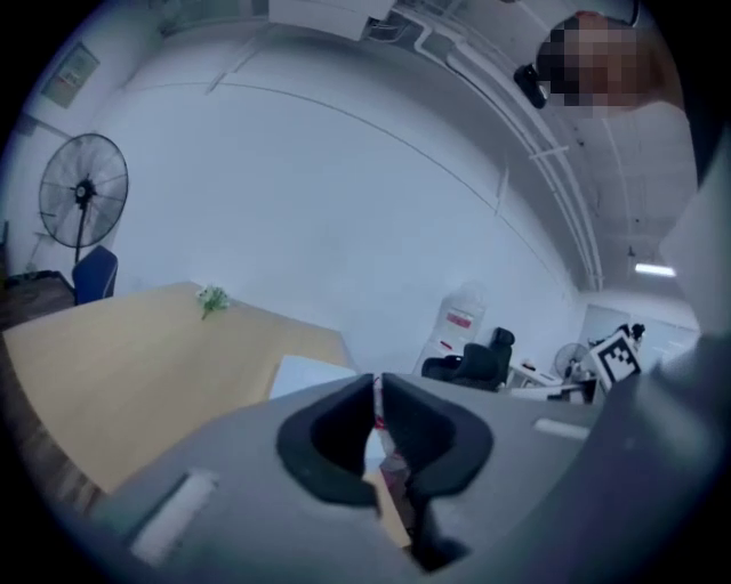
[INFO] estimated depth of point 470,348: 74.2 cm
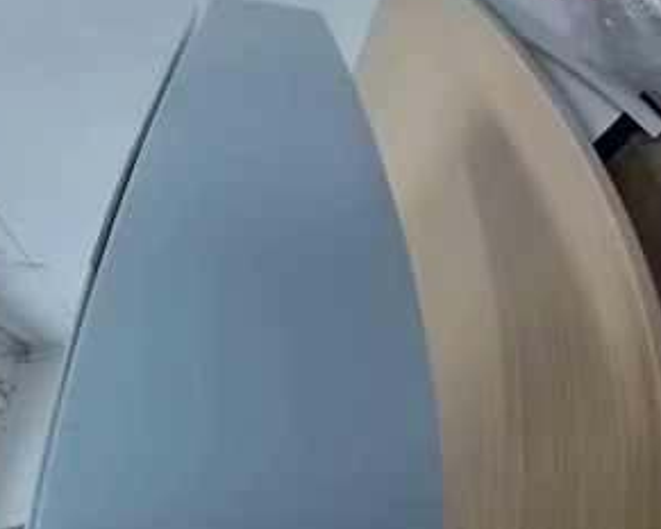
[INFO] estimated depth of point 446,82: 39.8 cm
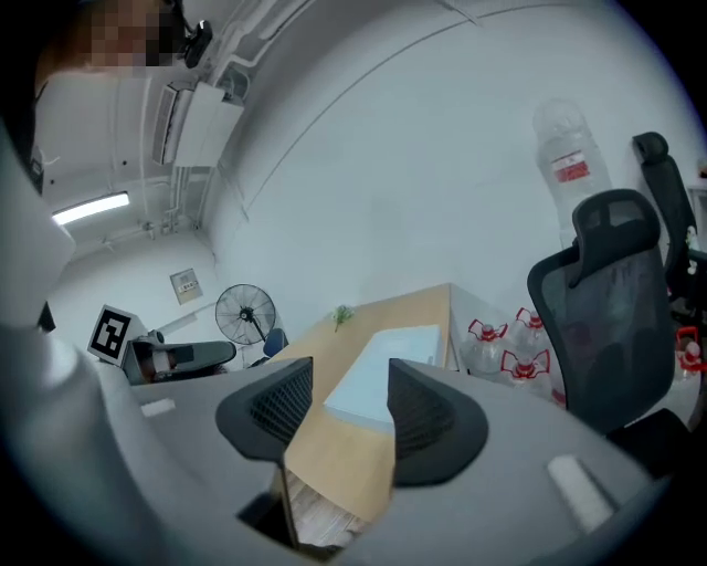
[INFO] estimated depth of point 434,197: 83.9 cm
